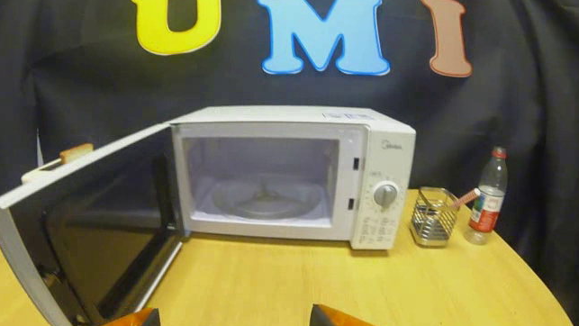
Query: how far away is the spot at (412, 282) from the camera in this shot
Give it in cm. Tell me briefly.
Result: The depth is 40.1 cm.
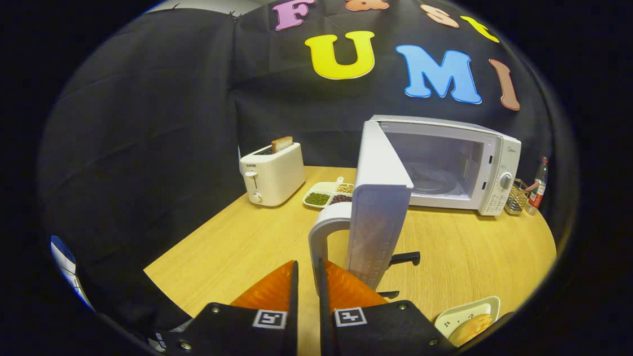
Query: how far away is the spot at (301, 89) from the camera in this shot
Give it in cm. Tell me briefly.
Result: The depth is 75.9 cm.
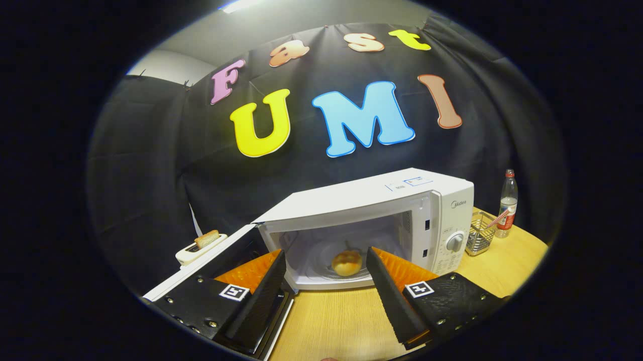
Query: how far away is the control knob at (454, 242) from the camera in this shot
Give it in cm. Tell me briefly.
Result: The depth is 20.4 cm.
